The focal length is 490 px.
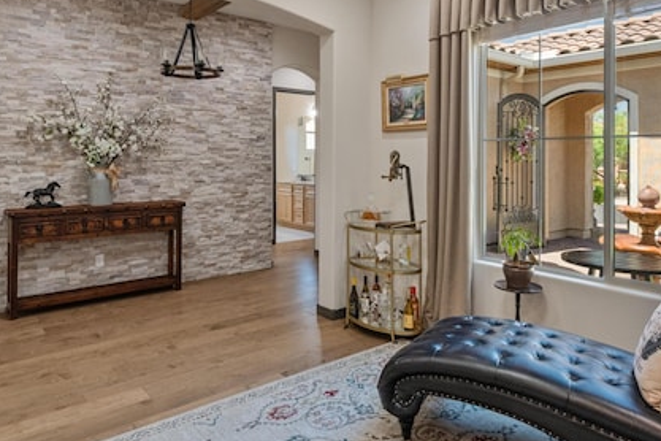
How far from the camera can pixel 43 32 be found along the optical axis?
4.49 metres

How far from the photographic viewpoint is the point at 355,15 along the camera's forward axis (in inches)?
166

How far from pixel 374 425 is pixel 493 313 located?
147 cm

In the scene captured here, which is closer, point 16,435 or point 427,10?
point 16,435

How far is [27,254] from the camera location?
4590mm

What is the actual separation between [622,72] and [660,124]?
0.39 metres

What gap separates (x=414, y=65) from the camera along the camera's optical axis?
398 cm

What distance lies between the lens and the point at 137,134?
5.08m

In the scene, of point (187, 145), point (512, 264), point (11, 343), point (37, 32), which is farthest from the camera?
point (187, 145)

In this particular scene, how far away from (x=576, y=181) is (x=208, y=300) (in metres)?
3.43

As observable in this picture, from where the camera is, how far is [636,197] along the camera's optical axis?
118 inches

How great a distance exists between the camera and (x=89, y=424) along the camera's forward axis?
8.56ft

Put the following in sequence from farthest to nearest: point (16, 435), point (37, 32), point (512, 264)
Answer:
point (37, 32) > point (512, 264) > point (16, 435)

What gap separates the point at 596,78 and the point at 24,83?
4693 millimetres

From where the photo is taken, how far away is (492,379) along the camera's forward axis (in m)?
2.15

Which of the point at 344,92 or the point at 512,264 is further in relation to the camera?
the point at 344,92

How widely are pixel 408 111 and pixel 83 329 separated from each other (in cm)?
322

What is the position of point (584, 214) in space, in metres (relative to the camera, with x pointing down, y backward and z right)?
(-0.04, -3.24, 1.66)

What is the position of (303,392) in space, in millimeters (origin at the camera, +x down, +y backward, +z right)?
(1001, -2925, -159)

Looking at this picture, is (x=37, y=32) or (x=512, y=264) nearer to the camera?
(x=512, y=264)

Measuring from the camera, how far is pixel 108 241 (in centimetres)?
507

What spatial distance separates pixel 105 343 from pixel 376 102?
295cm

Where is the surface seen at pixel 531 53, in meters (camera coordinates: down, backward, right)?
(-1.16, -3.39, 1.40)
